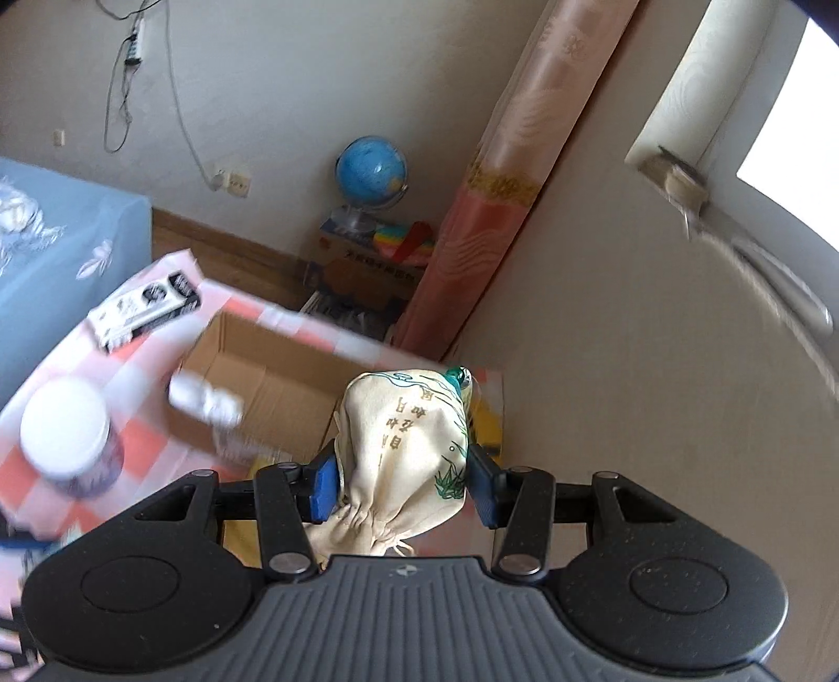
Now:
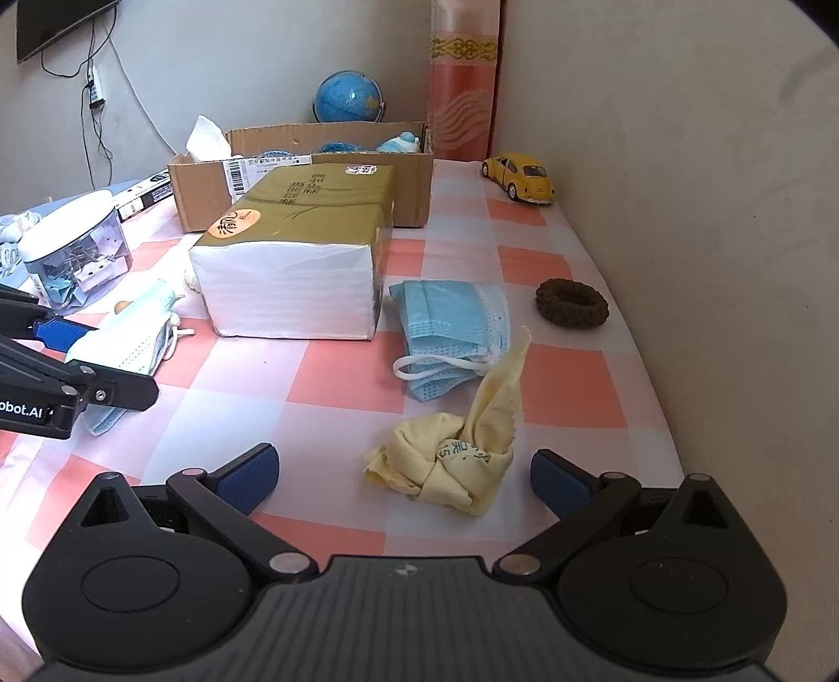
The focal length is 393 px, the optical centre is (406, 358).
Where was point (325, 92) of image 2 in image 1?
[352, 156]
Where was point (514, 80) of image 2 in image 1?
[535, 260]
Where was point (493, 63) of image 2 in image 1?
[526, 209]
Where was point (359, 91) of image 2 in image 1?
[386, 168]
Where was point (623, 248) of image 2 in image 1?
hidden
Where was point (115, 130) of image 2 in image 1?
[143, 94]
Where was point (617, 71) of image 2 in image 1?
[594, 457]
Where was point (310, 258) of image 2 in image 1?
hidden
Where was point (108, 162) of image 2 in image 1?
[126, 125]
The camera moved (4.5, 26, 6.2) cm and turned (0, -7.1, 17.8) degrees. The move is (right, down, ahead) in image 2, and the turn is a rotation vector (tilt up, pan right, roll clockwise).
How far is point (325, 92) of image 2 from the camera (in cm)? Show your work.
Same point in image 1: (352, 156)
Lens distortion: too large to triangulate
Estimated depth: about 90.0 cm
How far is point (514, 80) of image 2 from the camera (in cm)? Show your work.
Same point in image 1: (535, 260)
Lens distortion: too large to triangulate
Estimated depth: about 56.1 cm
